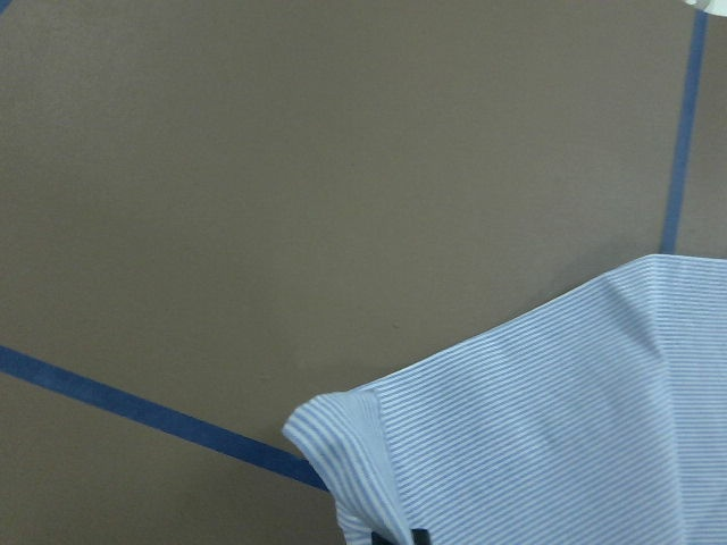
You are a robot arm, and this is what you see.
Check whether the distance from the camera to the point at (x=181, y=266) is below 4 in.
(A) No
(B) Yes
A
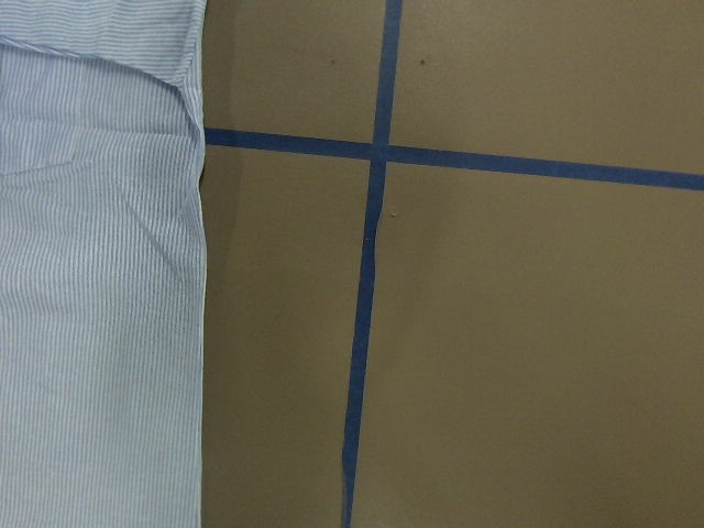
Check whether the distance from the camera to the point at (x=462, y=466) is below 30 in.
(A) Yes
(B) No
A
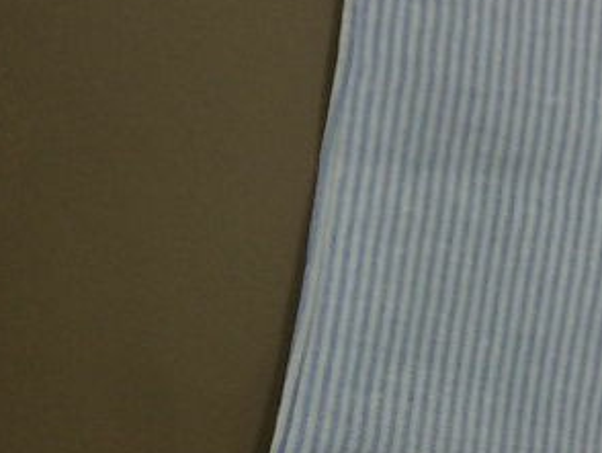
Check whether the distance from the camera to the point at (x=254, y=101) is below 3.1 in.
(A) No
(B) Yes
A
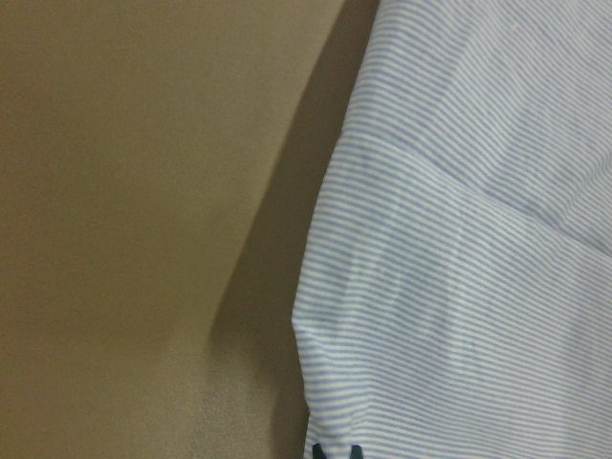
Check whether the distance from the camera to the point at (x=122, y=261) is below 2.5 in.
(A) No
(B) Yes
A
